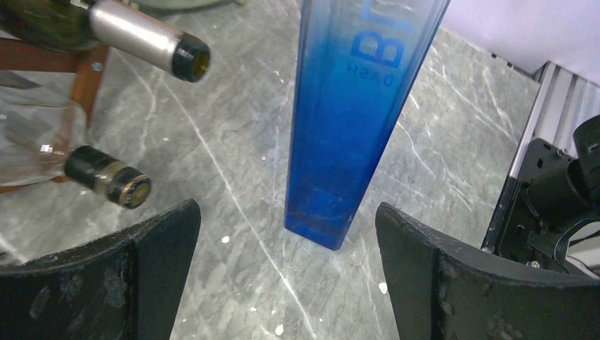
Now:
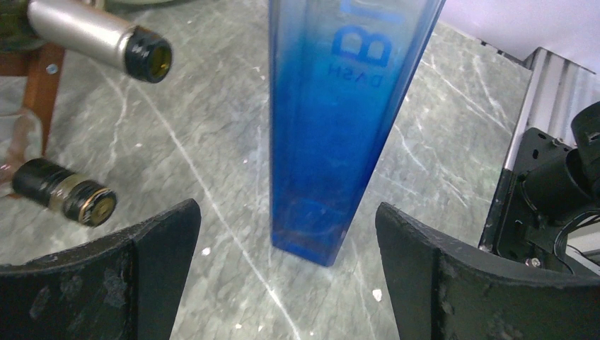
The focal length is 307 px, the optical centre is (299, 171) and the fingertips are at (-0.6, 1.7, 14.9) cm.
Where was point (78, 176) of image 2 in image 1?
[120, 162]
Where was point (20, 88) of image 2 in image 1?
[62, 83]
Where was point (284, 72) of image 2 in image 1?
[308, 69]
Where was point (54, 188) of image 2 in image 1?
[99, 173]
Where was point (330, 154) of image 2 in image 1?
[343, 146]
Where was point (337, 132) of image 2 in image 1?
[350, 125]
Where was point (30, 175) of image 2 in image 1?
[79, 160]
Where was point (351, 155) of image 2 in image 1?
[361, 148]
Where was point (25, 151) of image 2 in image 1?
[71, 138]
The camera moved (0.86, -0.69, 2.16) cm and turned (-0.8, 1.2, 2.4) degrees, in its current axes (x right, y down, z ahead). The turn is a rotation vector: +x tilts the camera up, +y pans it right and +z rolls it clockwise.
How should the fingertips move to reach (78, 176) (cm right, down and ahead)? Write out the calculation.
Match in image 1: (120, 162)
Lens distortion: small
Corrected for the turn = (120, 162) rotated by (0.8, -1.2, -2.4) degrees = (111, 165)
Parallax in x = 111 - 78 = 33 px
Pixels from centre = 111 - 299 = -188 px
Depth = (focal length · move right - pixels from centre · move ahead) / parallax = (307 · 0.86 - (-188) · 2.16) / 33 = (264.02 - (-406.08)) / 33 = 670.1 / 33 = 20.3 cm
Right of the camera ≈ -14.8 cm
Down from the camera ≈ 0.3 cm
Offset = (right, down, depth) - fingertips = (-14.8, 0.3, 20.3) - (-0.6, 1.7, 14.9) = (-14.2, -1.4, 5.4) cm
Is that point where the fingertips would close? no
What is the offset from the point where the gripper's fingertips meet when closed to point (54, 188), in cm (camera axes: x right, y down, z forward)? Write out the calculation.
Match in image 1: (99, 173)
Lens distortion: small
Corrected for the turn = (99, 173) rotated by (0.8, -1.2, -2.4) degrees = (90, 177)
Parallax in x = 90 - 54 = 36 px
Pixels from centre = 90 - 299 = -209 px
Depth = (focal length · move right - pixels from centre · move ahead) / parallax = (307 · 0.86 - (-209) · 2.16) / 36 = (264.02 - (-451.44)) / 36 = 715.46 / 36 = 19.9 cm
Right of the camera ≈ -16.1 cm
Down from the camera ≈ 1.1 cm
Offset = (right, down, depth) - fingertips = (-16.1, 1.1, 19.9) - (-0.6, 1.7, 14.9) = (-15.5, -0.6, 5.0) cm
Is that point where the fingertips would close? no
